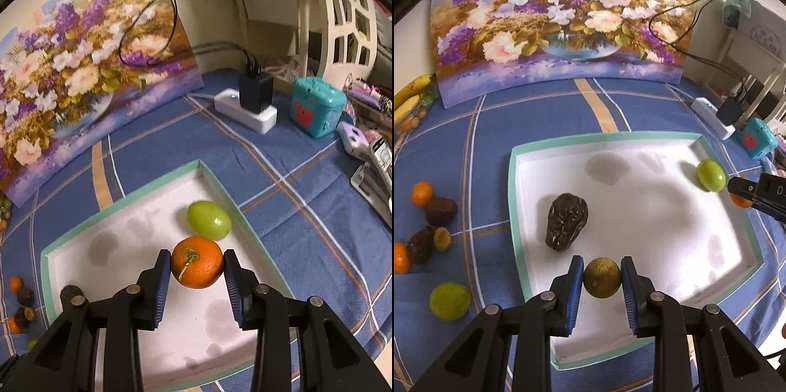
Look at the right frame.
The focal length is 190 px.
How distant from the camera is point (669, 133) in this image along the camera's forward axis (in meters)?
0.247

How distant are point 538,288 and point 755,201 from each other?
23.5cm

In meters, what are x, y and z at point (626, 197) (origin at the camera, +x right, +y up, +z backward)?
(0.043, -0.001, -0.215)

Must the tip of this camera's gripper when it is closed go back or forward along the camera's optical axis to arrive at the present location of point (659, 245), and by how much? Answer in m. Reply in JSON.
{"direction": "forward", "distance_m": 0.064}

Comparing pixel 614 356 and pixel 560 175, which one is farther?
pixel 560 175

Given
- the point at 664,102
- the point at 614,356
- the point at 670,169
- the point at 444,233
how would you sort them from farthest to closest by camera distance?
the point at 664,102, the point at 670,169, the point at 444,233, the point at 614,356

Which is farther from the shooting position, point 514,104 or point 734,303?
point 514,104

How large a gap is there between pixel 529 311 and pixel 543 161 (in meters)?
0.190

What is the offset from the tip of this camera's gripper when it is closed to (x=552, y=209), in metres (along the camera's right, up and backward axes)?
(-0.041, 0.033, -0.042)

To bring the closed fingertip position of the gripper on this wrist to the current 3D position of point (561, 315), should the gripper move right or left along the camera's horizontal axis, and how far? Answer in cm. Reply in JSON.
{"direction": "left", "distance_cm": 1.8}

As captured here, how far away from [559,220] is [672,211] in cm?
14.0

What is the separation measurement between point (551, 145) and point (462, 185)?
128 millimetres

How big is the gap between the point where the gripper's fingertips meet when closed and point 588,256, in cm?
5.3

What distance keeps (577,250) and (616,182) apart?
0.096 metres

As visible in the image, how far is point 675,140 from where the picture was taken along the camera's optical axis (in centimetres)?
26.0

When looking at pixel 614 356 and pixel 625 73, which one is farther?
pixel 625 73

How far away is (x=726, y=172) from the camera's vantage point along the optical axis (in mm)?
227

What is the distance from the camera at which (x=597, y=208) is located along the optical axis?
204 millimetres

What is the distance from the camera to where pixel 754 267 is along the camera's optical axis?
171mm

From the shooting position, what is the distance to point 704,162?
22.4cm

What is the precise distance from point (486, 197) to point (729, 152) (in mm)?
436

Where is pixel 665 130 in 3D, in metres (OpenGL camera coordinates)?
(0.128, 0.117, -0.289)

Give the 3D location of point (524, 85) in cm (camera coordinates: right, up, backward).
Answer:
(-13.9, 23.5, -32.3)

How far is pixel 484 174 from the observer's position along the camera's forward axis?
0.210m

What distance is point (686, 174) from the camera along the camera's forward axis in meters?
0.248

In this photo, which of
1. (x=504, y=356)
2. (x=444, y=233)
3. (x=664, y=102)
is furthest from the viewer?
(x=664, y=102)

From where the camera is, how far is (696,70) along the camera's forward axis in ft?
1.493
